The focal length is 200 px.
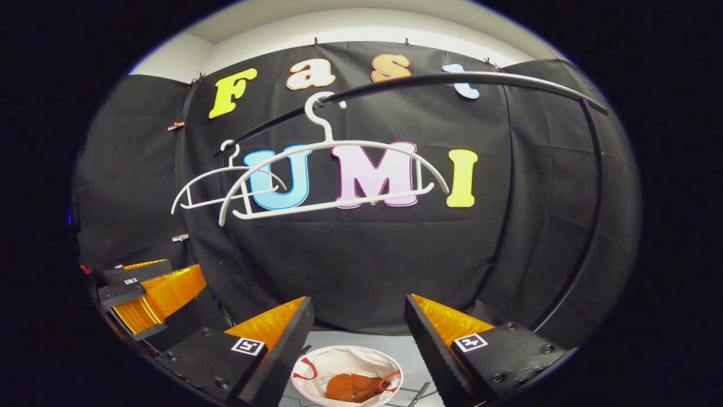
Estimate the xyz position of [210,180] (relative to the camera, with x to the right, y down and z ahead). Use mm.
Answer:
(-749, -143, 726)

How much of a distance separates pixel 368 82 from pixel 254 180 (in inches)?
27.99

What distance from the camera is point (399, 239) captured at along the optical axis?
2.560 ft

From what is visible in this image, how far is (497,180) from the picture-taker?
783 mm

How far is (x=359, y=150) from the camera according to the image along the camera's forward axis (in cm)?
73.5

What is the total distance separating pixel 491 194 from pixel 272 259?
1.10 meters

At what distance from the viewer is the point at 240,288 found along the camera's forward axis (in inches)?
33.43

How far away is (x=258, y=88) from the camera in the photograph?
654mm

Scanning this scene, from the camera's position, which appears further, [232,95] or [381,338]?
[381,338]

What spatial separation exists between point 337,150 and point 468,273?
0.93 m

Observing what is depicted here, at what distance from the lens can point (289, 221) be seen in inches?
29.34

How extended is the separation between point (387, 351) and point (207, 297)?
3.749 ft

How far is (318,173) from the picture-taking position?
0.74 metres

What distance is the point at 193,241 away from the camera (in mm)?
738

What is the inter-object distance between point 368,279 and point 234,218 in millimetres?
690

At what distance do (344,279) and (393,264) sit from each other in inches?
9.09

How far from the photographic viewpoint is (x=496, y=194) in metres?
0.79

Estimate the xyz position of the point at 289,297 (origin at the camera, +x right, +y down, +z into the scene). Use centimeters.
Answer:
(-36.0, 52.9, 79.7)

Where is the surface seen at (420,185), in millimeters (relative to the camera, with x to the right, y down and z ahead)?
(93, -34, 294)
